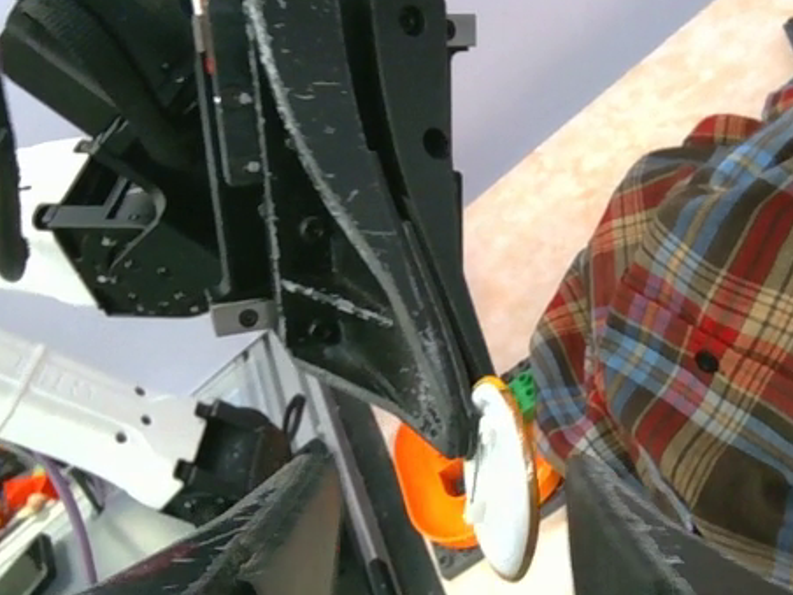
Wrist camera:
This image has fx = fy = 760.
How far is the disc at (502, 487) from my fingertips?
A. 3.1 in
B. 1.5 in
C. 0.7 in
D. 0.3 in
C
